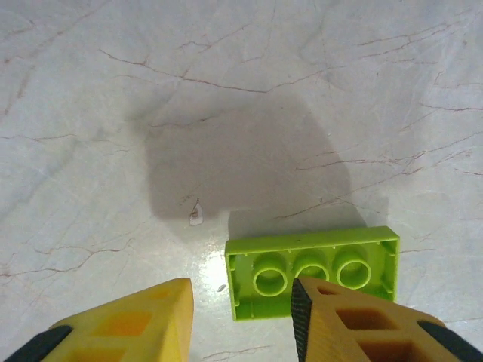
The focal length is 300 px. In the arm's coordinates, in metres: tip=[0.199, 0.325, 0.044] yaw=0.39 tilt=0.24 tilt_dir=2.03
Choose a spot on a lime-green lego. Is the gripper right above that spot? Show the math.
Lime-green lego: pixel (355, 258)
Spot straight below the gripper: (243, 261)
Error right in the picture ≈ 0.041 m
Error up in the picture ≈ 0.004 m
Picture right, in the arm's axes = (cos(yaw), sin(yaw)) = (cos(0.39), sin(0.39)) = (0.925, 0.380)
Picture up, in the arm's axes = (-sin(yaw), cos(yaw)) = (-0.380, 0.925)
Move = error right × picture right + error up × picture up = 0.041 × (0.925, 0.380) + 0.004 × (-0.380, 0.925) = (0.036, 0.019) m
Target = tip + move = (0.199, 0.325) + (0.036, 0.019) = (0.235, 0.344) m
Distance to move = √(0.036² + 0.019²) = 0.041 m
Lined up (within 0.02 m)? 0.041 ≥ 0.02, so no
